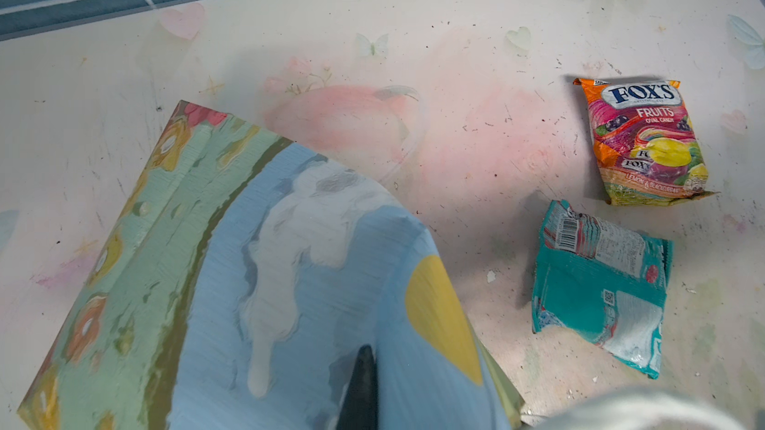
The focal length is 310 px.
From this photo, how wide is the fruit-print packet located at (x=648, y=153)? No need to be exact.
~11cm

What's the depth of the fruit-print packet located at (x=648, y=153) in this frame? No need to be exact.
~34cm

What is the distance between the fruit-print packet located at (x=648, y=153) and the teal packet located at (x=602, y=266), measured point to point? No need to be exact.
~13cm

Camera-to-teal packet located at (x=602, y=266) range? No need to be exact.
~31cm

